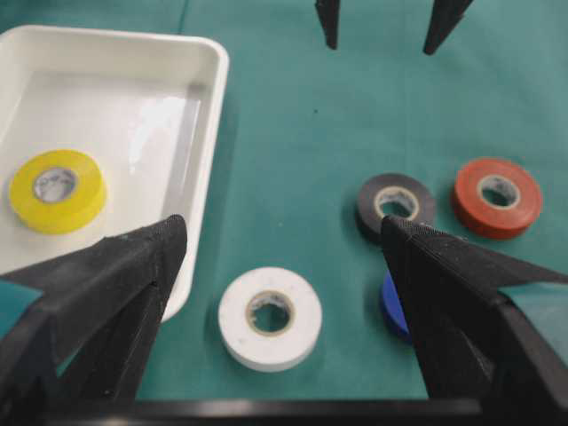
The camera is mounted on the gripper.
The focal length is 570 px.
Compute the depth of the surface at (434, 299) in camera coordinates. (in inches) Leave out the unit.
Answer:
4.8
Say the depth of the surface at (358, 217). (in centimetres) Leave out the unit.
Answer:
48.3
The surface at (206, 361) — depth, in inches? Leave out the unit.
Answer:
16.2
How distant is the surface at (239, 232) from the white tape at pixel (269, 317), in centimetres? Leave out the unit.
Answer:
8.0
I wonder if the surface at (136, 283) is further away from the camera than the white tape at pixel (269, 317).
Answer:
no
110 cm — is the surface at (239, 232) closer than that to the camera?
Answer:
yes
